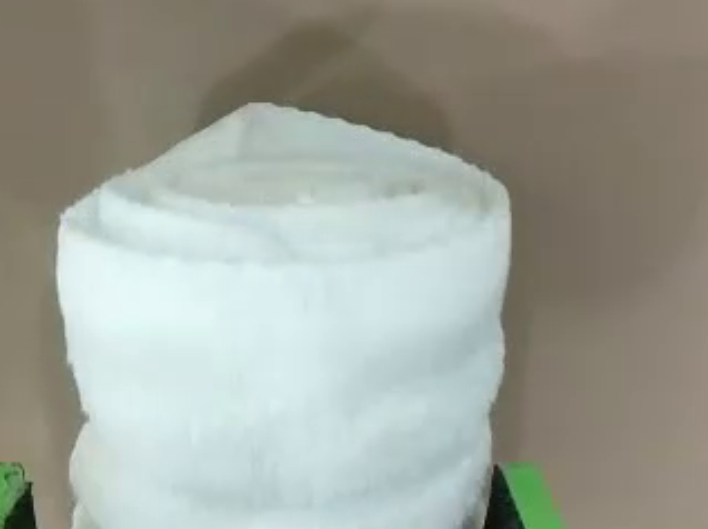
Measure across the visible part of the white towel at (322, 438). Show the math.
True size ≈ 7.3 cm
Opposite edges: (77, 438), (490, 438)
Apparent size = 490 - 77 = 413 px
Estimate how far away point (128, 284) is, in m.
0.116
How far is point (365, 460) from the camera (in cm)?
12.3
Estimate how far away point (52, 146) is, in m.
0.194
